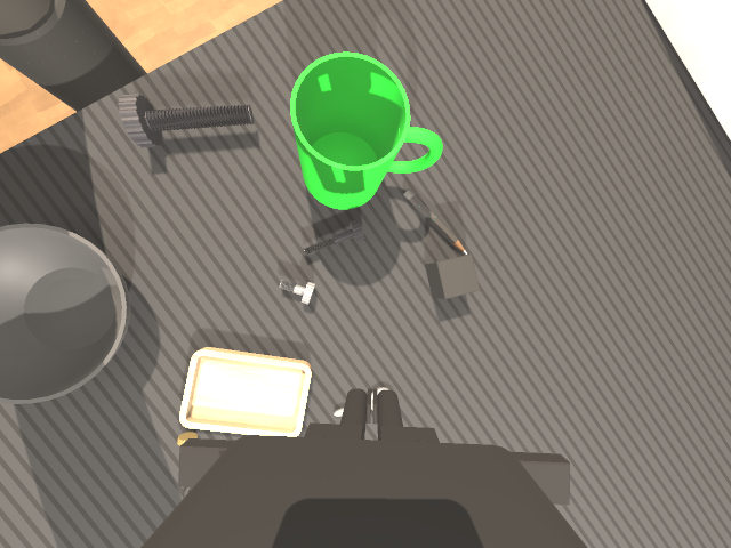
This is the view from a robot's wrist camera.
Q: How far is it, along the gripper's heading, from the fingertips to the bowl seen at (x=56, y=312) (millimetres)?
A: 75 mm
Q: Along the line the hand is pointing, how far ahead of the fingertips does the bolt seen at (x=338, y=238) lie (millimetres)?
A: 104 mm
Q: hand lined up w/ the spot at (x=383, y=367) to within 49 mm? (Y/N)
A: Y
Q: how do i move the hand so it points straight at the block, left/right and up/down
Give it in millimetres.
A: 69 mm to the right, 66 mm up
